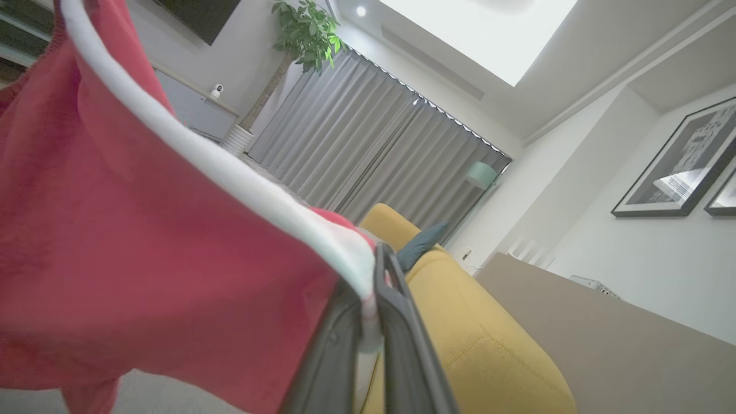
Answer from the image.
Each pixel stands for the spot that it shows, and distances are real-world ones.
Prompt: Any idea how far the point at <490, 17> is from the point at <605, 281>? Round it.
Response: 2.3 m

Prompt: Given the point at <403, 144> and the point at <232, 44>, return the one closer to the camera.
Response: The point at <232, 44>

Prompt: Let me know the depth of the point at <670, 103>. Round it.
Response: 1.5 m

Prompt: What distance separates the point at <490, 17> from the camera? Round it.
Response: 2.3 m

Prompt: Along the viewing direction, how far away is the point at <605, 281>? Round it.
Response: 1.2 m

